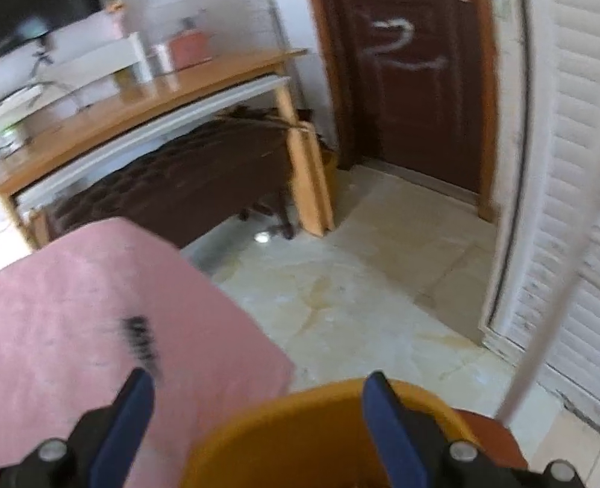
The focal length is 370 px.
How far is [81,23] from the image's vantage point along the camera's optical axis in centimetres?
114.7

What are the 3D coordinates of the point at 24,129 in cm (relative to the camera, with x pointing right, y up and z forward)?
(-106.5, 49.6, 112.9)

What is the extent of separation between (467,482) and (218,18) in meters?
1.905

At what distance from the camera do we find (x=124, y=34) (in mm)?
1261

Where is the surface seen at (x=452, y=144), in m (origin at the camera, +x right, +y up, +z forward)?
(0.657, 0.438, 1.470)

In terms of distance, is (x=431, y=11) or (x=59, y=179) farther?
(x=431, y=11)

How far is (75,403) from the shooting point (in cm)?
14.7

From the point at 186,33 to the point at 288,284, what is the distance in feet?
3.670

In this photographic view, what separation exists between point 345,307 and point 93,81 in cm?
132.5

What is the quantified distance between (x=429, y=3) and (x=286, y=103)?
28.44 inches

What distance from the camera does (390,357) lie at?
995 mm

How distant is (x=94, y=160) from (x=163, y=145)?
0.515 metres

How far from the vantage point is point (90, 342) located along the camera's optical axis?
0.595ft

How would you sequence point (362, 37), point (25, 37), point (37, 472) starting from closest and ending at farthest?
1. point (37, 472)
2. point (25, 37)
3. point (362, 37)

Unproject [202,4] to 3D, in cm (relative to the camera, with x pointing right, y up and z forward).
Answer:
(-41.4, 114.9, 145.0)

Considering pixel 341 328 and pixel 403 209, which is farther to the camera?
pixel 403 209

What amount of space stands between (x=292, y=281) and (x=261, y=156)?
1.482 ft

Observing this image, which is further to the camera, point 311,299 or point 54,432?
point 311,299

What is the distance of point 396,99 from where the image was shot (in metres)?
1.567

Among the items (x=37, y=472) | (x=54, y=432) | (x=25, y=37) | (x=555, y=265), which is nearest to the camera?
(x=37, y=472)

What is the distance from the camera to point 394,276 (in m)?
1.260

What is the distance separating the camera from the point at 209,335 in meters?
0.317

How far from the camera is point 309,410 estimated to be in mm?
250
